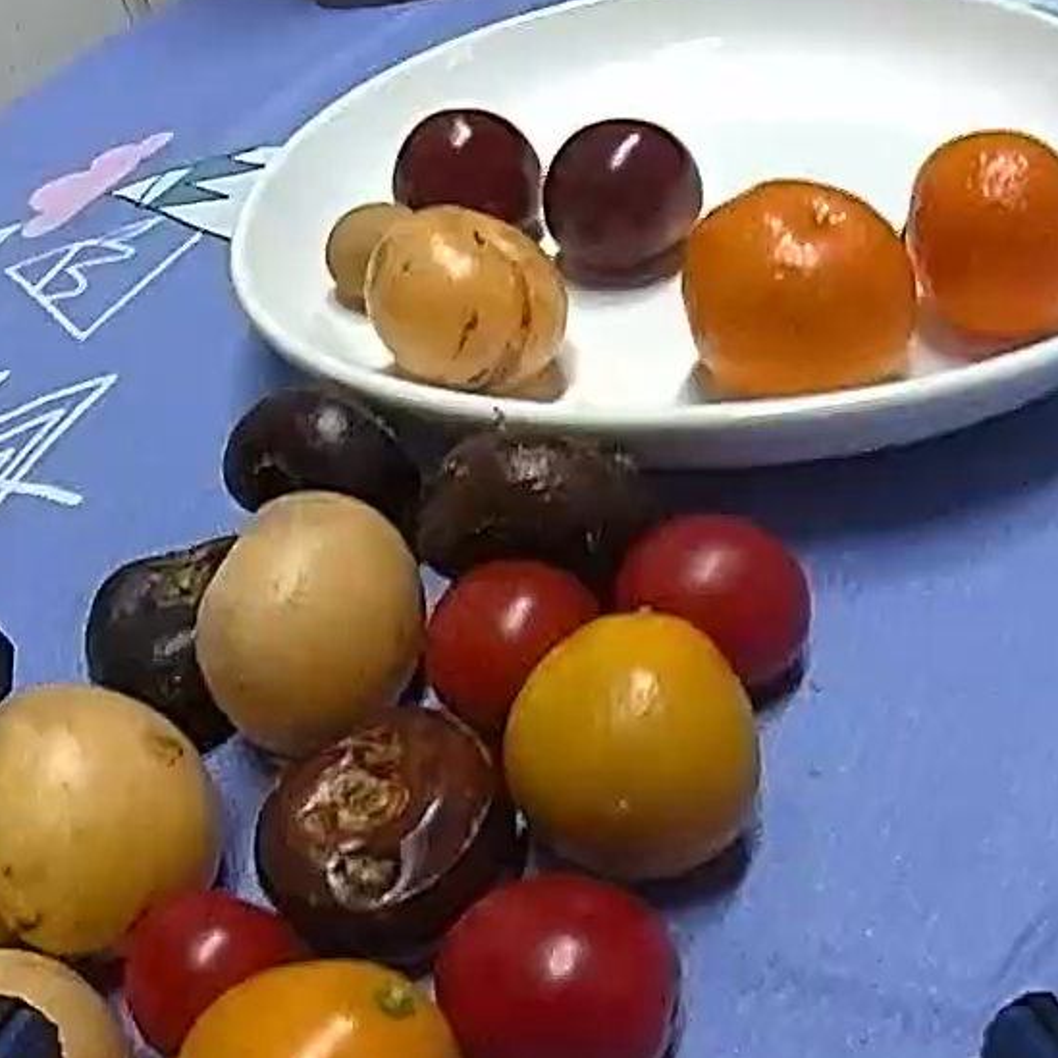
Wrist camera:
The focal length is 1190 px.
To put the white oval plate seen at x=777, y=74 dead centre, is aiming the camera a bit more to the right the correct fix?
yes
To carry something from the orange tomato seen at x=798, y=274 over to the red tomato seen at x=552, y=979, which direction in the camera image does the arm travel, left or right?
left
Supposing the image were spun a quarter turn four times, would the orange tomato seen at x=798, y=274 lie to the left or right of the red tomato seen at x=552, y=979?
right
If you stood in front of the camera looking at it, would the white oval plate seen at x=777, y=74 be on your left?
yes
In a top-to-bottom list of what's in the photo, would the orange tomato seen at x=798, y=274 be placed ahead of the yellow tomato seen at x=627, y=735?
yes
